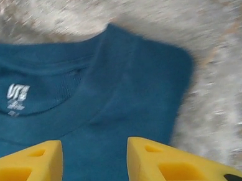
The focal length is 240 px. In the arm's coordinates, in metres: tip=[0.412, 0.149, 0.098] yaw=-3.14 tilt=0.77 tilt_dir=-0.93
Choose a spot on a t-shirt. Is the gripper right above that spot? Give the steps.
T-shirt: pixel (78, 94)
Spot straight below the gripper: (147, 128)
Error right in the image ≈ -0.046 m
Error up in the image ≈ 0.021 m
Image right, in the arm's axes = (cos(yaw), sin(yaw)) = (cos(-3.14), sin(-3.14)) = (-1.000, -0.002)
Image up, in the arm's axes = (-sin(yaw), cos(yaw)) = (0.002, -1.000)
Move = error right × image right + error up × image up = -0.046 × (-1.000, -0.002) + 0.021 × (0.002, -1.000) = (0.046, -0.021) m
Goal = tip + move = (0.412, 0.149) + (0.046, -0.021) = (0.458, 0.128) m
Distance to move = √(0.046² + (-0.021)²) = 0.051 m
Lined up (within 0.02 m)? 0.051 ≥ 0.02, so no
